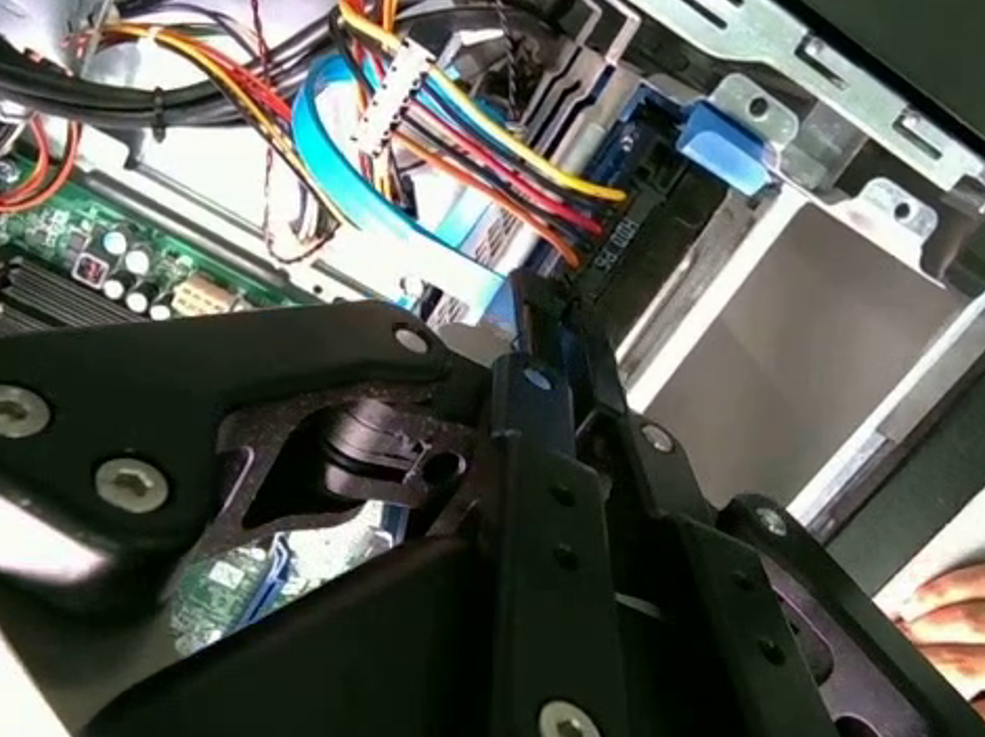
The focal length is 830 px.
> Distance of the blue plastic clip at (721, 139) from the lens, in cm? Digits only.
14.8
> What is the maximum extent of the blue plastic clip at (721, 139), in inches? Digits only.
0.8
